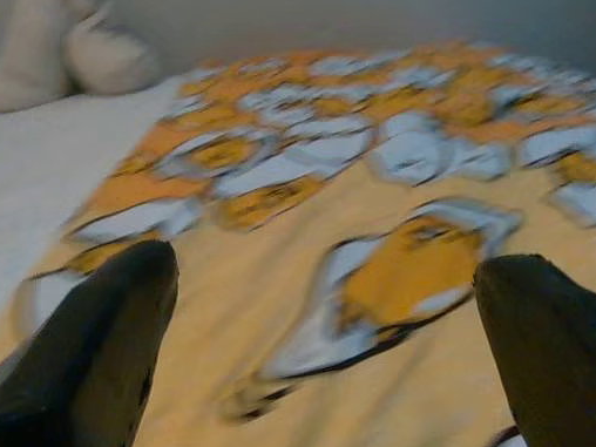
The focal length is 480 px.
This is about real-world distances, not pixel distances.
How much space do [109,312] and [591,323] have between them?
71 mm

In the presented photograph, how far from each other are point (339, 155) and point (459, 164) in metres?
0.158

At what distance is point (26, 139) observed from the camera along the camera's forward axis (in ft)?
2.987

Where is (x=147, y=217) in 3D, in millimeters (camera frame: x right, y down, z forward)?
(-170, -6, 538)

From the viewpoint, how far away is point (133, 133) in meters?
0.857

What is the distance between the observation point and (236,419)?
0.283 meters

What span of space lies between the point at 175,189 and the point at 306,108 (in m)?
0.349

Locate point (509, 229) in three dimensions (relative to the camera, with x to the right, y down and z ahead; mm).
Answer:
(192, 6, 438)

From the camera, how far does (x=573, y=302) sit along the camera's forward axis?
0.076 m

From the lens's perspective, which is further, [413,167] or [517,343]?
[413,167]

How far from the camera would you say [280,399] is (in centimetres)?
29.2

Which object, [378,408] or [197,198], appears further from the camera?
[197,198]

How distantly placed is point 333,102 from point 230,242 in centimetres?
49.6

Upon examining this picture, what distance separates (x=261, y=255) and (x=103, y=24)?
0.972m

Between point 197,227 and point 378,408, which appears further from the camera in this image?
point 197,227

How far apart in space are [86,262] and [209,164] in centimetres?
25.1

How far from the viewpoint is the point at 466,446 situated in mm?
273

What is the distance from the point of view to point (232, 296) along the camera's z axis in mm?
389

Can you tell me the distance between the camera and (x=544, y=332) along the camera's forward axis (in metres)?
0.077

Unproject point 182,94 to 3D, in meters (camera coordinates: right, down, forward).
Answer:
(-0.254, -0.283, 1.050)

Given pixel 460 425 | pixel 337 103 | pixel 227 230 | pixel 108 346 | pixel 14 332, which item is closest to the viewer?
pixel 108 346

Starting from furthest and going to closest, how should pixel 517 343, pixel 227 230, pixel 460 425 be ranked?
pixel 227 230 → pixel 460 425 → pixel 517 343

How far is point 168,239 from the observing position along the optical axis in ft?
1.591
